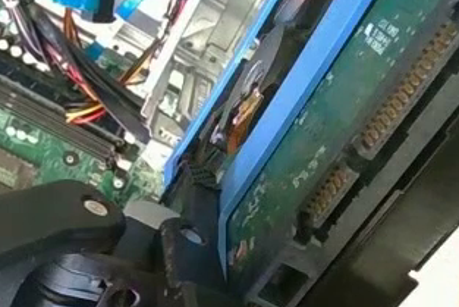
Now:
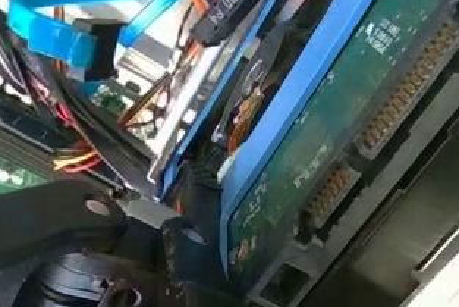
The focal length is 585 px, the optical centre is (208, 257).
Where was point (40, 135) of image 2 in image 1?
[53, 97]
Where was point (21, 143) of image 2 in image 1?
[36, 106]
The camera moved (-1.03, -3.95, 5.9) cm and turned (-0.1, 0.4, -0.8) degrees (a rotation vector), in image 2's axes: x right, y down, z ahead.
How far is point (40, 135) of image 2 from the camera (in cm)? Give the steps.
Same point in image 1: (53, 97)
Lens distortion: small
Corrected for the turn = (53, 97) rotated by (0.1, -0.4, 0.8) degrees = (51, 93)
Shift in y = 93 - 135 = -42 px
Pixels from centre = 93 - 257 = -164 px
Depth = (focal length * move down - pixels from centre * move ahead) / shift = (585 * (-3.95) - (-164) * 5.9) / (-42) = (-2310.75 - (-967.6)) / (-42) = -1343.15 / (-42) = 32.0 cm
